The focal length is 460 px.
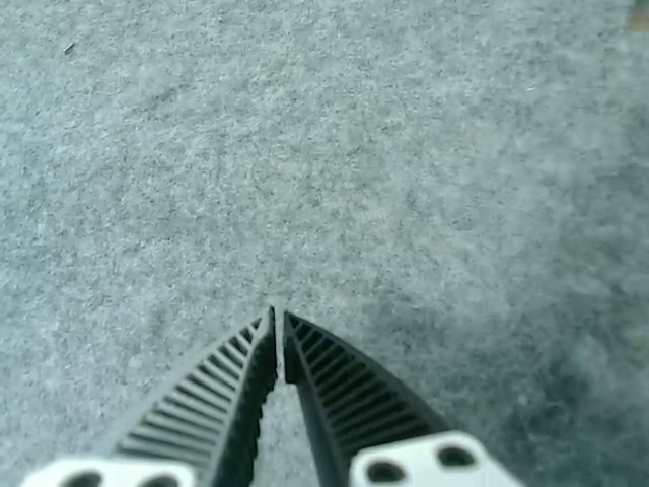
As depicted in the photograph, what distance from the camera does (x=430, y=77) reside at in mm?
215

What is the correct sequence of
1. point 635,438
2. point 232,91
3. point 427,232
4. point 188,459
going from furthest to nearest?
point 232,91 > point 427,232 > point 635,438 > point 188,459

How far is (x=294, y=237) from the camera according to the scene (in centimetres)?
19.7

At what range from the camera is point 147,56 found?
10.74 inches

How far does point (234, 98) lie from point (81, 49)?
129 mm

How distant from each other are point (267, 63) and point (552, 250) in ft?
0.56

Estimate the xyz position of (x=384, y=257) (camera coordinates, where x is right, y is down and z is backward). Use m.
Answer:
(0.025, 0.006, -0.183)

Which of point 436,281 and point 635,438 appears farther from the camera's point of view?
point 436,281

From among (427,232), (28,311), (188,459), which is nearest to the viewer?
(188,459)

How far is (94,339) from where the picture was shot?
20.2cm

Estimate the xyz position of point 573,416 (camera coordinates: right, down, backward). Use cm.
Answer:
(7.8, 5.4, -14.4)

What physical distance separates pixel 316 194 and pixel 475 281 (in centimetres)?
7.6

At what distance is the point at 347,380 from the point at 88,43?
0.963 ft

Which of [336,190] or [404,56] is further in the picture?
[404,56]

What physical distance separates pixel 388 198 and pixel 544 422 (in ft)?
0.33

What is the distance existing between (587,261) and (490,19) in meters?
0.13

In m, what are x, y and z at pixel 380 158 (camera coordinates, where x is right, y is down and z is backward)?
(0.026, -0.037, -0.202)

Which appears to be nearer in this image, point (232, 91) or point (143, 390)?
point (143, 390)

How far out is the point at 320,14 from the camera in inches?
9.90

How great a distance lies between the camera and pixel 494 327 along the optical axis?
0.16 m

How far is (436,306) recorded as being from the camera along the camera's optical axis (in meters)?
0.17

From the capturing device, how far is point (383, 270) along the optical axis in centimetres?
18.1

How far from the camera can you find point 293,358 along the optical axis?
0.376ft
